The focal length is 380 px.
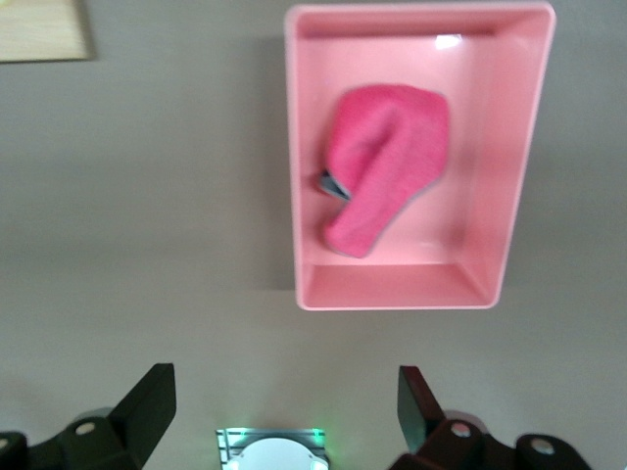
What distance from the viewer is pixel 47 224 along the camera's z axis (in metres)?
0.525

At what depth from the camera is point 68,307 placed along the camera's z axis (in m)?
0.577

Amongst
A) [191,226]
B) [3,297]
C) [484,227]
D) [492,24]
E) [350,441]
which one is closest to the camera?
[492,24]

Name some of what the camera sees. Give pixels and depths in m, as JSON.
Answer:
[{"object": "cloth", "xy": [383, 162], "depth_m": 0.450}, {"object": "bin", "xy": [392, 291], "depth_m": 0.489}]

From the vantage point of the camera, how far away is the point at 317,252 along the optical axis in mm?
542

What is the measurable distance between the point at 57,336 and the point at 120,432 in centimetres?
60.9

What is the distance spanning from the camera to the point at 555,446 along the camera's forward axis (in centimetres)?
9.4

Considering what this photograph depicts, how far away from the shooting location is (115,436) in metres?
0.106

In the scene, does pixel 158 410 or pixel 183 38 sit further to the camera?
pixel 183 38

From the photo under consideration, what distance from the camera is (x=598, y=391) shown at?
0.635m

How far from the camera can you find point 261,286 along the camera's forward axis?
0.562m

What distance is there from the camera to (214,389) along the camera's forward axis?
638 millimetres

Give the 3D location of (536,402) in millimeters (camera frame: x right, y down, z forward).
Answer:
(379, 287, 646)

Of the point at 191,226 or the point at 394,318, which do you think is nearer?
the point at 191,226

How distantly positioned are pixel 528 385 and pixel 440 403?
149mm

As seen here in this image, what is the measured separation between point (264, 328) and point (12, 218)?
0.386 m

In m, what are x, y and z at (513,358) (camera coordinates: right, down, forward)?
(0.321, 0.198, 0.610)
